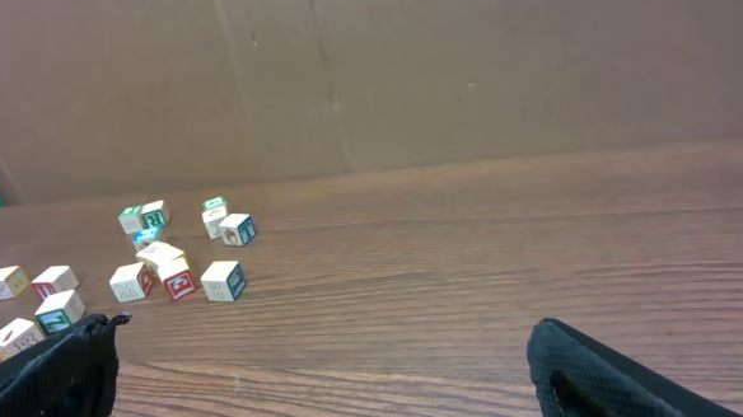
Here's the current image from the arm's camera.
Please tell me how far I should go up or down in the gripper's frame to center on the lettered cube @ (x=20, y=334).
Down 0.224 meters.

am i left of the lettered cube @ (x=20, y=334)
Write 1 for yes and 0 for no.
0

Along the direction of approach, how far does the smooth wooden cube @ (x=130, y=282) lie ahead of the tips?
0.292 meters.

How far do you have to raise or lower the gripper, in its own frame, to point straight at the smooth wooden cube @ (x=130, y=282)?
Down 0.212 meters.

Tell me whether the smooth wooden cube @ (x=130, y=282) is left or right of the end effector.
Left.

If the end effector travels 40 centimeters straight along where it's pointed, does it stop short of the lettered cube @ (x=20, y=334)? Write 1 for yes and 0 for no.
0

